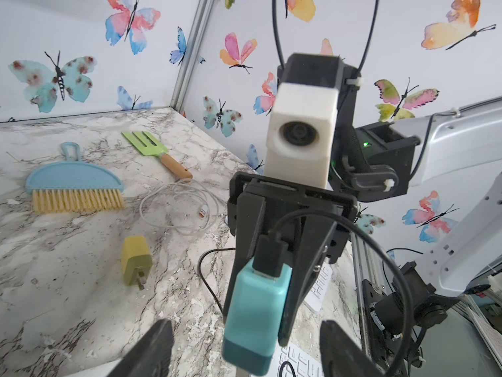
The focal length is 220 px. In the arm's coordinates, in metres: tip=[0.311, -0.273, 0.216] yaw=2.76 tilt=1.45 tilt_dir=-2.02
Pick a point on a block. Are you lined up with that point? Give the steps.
Block: at (255, 316)
Going straight down, the gripper lands at: (233, 339)
Offset right in the image ≈ 0.005 m
Offset up in the image ≈ 0.005 m
Image right, in the arm's axes = (cos(yaw), sin(yaw)) = (cos(2.76), sin(2.76)) = (-0.928, 0.372)
Image up, in the arm's axes = (-sin(yaw), cos(yaw)) = (-0.372, -0.928)
Move = offset right × image right + offset up × image up = 0.005 × (-0.928, 0.372) + 0.005 × (-0.372, -0.928) = (-0.007, -0.003) m
Target = tip + move = (0.311, -0.273) + (-0.007, -0.003) = (0.304, -0.276) m
Length of the move = √((-0.007)² + (-0.003)²) = 0.008 m
Lined up (within 0.02 m)? 0.008 < 0.02, so yes
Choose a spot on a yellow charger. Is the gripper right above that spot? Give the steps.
Yellow charger: at (135, 260)
Going straight down, the gripper lands at: (233, 339)
Offset right in the image ≈ -0.070 m
Offset up in the image ≈ 0.140 m
Image right, in the arm's axes = (cos(yaw), sin(yaw)) = (cos(2.76), sin(2.76)) = (-0.928, 0.372)
Image up, in the arm's axes = (-sin(yaw), cos(yaw)) = (-0.372, -0.928)
Move = offset right × image right + offset up × image up = -0.070 × (-0.928, 0.372) + 0.140 × (-0.372, -0.928) = (0.013, -0.156) m
Target = tip + move = (0.311, -0.273) + (0.013, -0.156) = (0.324, -0.429) m
Length of the move = √(0.013² + (-0.156)²) = 0.157 m
Lined up (within 0.02 m)? 0.157 ≥ 0.02, so no
